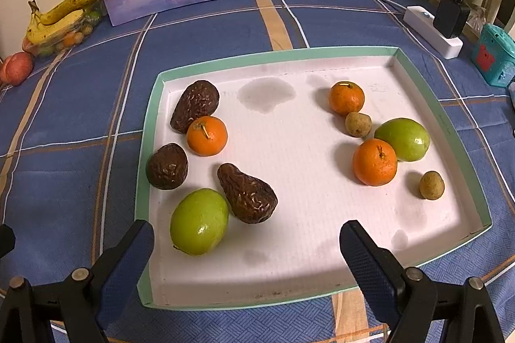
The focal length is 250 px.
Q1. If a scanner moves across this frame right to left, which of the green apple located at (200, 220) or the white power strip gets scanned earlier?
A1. the white power strip

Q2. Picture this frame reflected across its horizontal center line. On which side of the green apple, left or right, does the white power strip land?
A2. right

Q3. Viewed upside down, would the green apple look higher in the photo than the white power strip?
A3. yes

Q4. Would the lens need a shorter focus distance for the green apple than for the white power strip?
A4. yes

